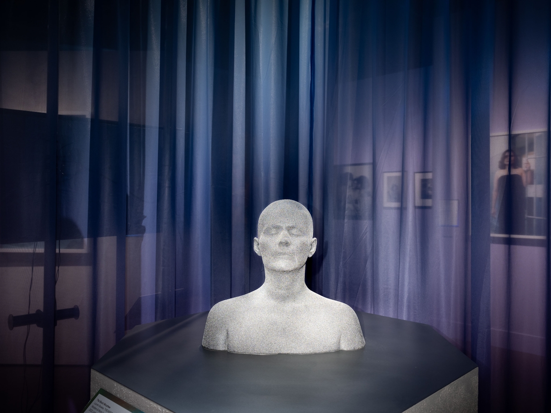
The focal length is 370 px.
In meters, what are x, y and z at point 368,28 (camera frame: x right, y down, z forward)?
(0.46, -0.88, 1.83)

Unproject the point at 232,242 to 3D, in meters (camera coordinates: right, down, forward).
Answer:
(-0.23, 0.19, 1.97)

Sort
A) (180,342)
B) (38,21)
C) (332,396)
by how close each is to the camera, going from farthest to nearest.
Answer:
(38,21) → (180,342) → (332,396)

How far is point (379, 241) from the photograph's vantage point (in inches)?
70.6

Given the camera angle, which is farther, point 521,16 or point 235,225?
point 235,225

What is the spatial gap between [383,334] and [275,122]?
1.20m

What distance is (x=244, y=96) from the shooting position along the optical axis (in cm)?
203

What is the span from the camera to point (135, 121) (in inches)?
73.2

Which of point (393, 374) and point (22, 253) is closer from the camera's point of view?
point (393, 374)

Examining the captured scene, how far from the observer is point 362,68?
1850mm

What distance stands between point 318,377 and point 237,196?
1.10 meters

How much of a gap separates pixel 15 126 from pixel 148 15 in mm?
833

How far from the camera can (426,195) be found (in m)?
1.70

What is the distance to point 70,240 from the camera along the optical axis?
172 cm

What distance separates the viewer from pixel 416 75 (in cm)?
172

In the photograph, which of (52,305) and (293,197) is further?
(293,197)

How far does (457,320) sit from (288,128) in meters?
1.27

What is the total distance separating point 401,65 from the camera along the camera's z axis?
69.4 inches

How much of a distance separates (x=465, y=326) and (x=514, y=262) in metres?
0.34

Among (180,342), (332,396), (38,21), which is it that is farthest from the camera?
(38,21)

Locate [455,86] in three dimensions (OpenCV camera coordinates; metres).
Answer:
(0.80, -0.53, 1.63)

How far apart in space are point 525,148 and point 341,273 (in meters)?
0.97

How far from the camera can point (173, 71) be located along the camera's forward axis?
1933 mm
